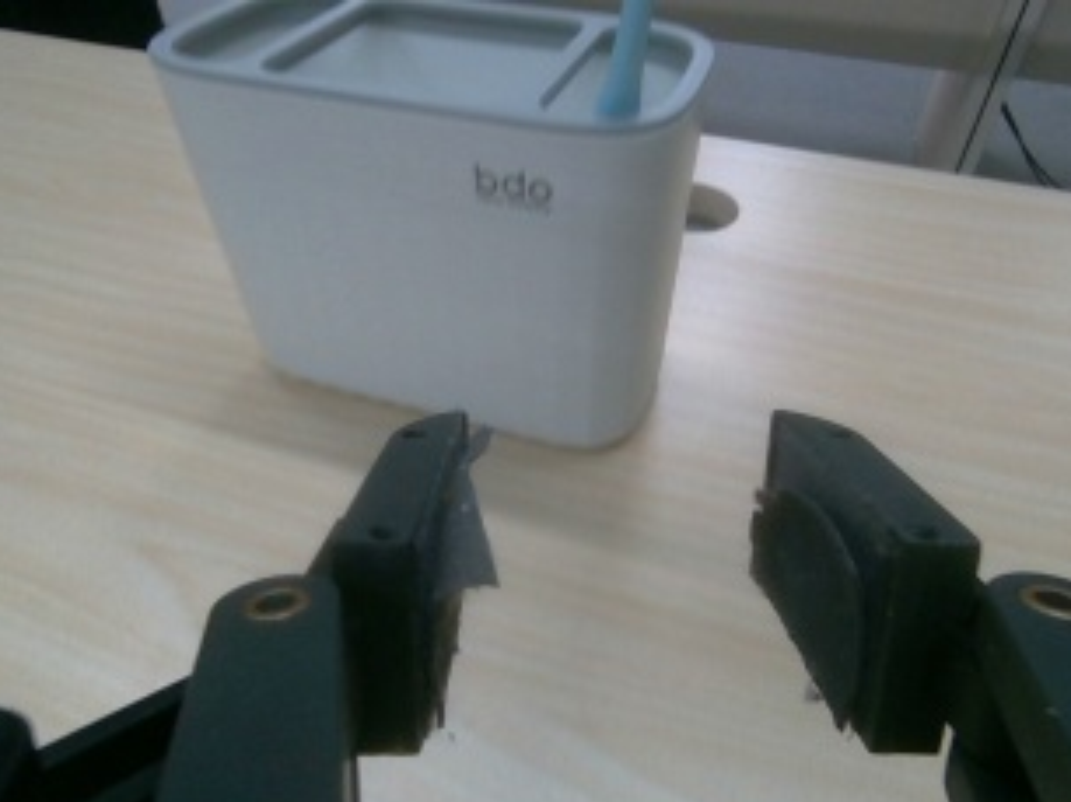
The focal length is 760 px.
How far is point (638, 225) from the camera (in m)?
0.194
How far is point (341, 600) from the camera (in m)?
0.070
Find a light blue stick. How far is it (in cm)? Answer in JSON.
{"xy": [621, 57], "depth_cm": 17.0}
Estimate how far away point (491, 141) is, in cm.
18.1
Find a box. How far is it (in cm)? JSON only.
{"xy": [439, 225], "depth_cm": 20.4}
